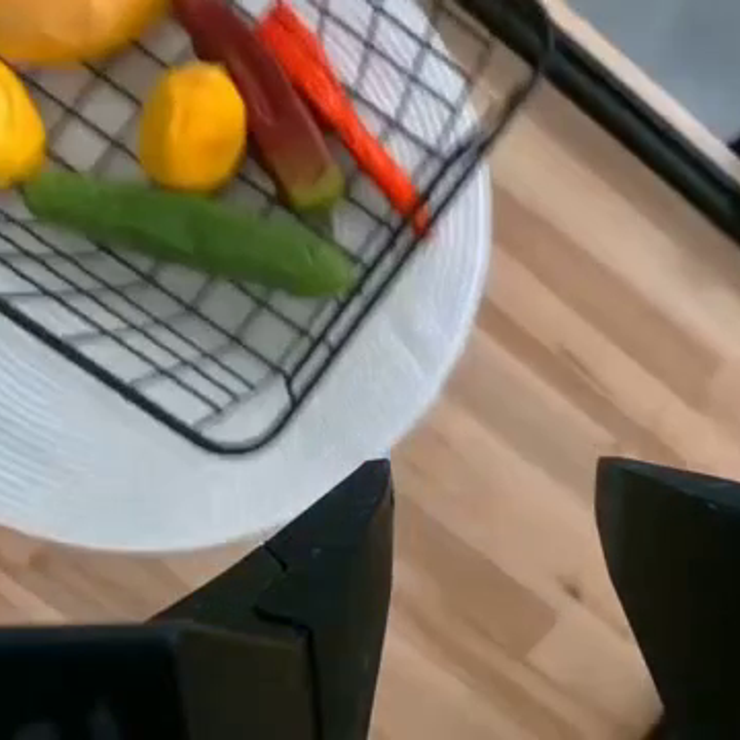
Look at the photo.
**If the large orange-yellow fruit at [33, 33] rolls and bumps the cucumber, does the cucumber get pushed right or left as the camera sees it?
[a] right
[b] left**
[a] right

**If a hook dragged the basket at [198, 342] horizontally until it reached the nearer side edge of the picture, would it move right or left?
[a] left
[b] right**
[a] left

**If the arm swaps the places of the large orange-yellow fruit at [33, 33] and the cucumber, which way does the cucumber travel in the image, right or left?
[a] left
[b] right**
[a] left

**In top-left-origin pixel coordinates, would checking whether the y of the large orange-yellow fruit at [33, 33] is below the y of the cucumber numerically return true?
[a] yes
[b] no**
[a] yes

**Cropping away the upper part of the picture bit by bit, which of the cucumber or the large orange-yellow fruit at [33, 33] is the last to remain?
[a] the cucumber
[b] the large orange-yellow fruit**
[a] the cucumber

